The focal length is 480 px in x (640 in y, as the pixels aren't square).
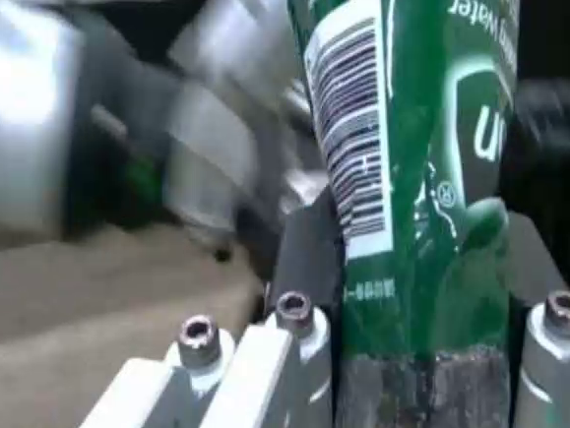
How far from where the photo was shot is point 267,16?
196 millimetres

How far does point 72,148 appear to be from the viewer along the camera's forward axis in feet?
0.58

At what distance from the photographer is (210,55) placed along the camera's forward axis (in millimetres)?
201

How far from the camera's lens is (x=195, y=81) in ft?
0.66

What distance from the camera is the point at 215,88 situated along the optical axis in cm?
20.1

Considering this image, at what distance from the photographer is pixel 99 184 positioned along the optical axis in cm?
19.0

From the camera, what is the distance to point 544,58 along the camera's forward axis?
0.73 metres
